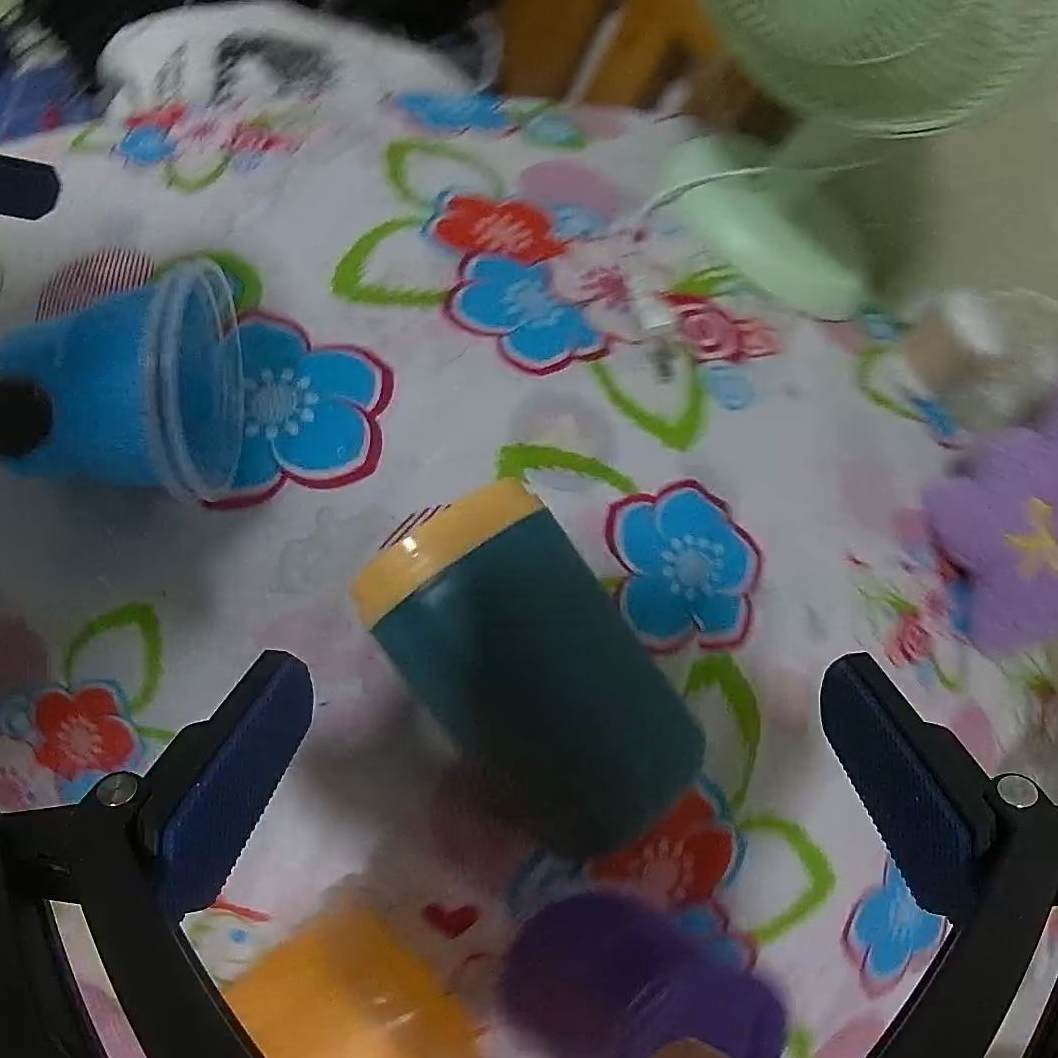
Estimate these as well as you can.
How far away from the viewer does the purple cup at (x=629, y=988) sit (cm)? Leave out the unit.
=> 11.2
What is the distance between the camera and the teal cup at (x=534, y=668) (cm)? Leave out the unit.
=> 15.6
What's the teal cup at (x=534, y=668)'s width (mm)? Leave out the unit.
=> 61
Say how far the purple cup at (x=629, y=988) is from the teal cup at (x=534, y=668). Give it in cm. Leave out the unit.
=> 9.0
